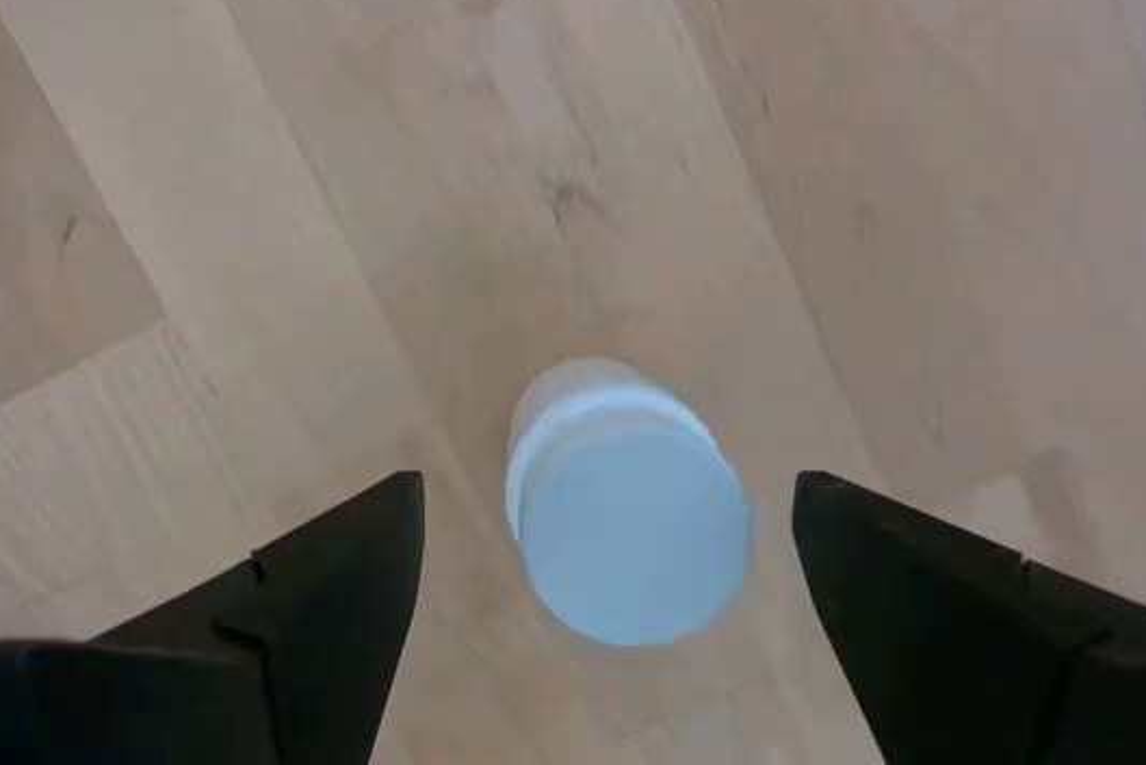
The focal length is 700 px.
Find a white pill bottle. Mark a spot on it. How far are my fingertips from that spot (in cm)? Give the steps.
Where the fingertips would meet: pixel (606, 498), depth ≈ 10.9 cm
White pill bottle: pixel (627, 506), depth ≈ 10.1 cm
Ahead = object depth - fingertip depth = 10.1 - 10.9 = -0.8 cm
Right of the fingertips ≈ 0.2 cm
Down from the fingertips ≈ 0.0 cm
Total distance = √(ahead² + right² + down²) = √((-0.8)² + 0.2² + 0.0²) = 0.8 cm
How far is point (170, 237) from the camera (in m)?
0.164
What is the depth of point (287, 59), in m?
0.160
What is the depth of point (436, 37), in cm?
16.0
